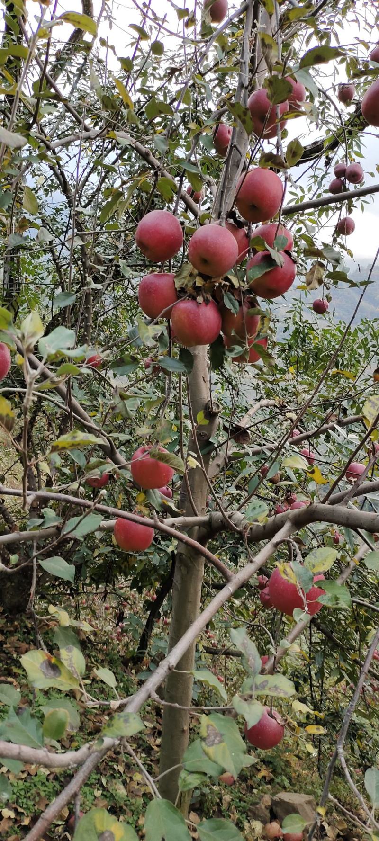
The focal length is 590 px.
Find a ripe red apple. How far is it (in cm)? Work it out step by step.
Location: (258, 194)
Edge pixels: (253, 221), (265, 169)
Apparent size = √((265 - 253)² + (221 - 169)²) = 53 px
True size ≈ 7.8 cm
Distance = focal length × true size / apparent size = 590 × 7.8 / 53 = 86.8 cm
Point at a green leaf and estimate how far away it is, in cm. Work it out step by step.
Location: (47, 672)
Edge pixels: (20, 657), (77, 688)
Apparent size = √((77 - 20)² + (688 - 657)²) = 65 px
True size ≈ 6.7 cm
Distance = focal length × true size / apparent size = 590 × 6.7 / 65 = 60.8 cm
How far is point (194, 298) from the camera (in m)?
0.85
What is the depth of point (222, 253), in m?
0.80
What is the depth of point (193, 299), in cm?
85.3
